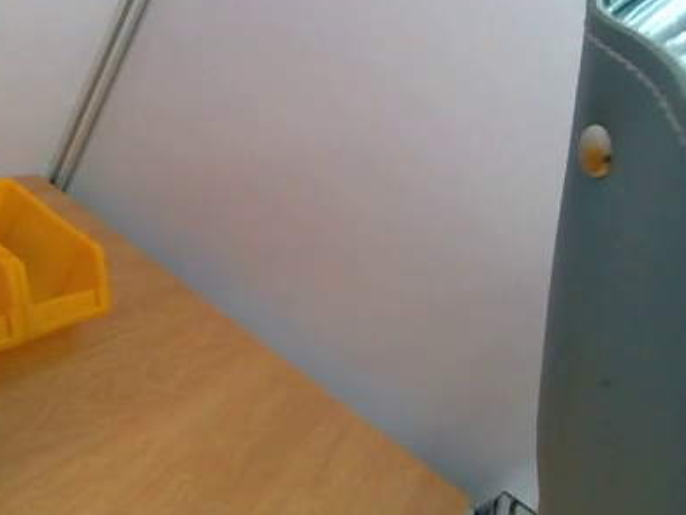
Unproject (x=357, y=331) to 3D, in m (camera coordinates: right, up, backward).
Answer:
(0.017, -0.090, -0.862)

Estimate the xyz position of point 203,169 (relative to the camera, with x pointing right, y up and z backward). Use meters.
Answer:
(-0.185, 0.116, -0.893)

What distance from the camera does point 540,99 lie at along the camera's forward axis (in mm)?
761

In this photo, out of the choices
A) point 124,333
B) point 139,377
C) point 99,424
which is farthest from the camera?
point 124,333

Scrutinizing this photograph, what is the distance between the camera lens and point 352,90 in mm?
821

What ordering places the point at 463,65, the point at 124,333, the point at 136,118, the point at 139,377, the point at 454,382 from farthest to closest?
the point at 136,118, the point at 454,382, the point at 463,65, the point at 124,333, the point at 139,377

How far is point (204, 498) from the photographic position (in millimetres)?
572

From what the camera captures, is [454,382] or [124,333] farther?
[454,382]

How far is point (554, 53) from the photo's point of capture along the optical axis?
0.748m

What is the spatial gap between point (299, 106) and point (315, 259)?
19.0 centimetres

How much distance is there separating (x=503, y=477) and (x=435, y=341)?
177 mm

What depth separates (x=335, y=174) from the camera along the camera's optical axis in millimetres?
843

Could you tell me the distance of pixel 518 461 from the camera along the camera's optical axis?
0.840 metres

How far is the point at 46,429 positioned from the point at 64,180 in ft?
1.688

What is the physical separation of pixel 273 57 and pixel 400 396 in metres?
0.445

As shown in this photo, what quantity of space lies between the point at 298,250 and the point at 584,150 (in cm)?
78.1

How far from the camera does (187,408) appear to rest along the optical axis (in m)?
0.661

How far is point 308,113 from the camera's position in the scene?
84.0 cm

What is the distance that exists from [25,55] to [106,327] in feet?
1.150

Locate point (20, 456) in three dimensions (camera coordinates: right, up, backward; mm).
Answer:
(-243, -151, -499)

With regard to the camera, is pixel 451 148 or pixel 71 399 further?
pixel 451 148

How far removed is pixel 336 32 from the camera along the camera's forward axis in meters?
0.816

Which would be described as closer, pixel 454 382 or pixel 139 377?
pixel 139 377
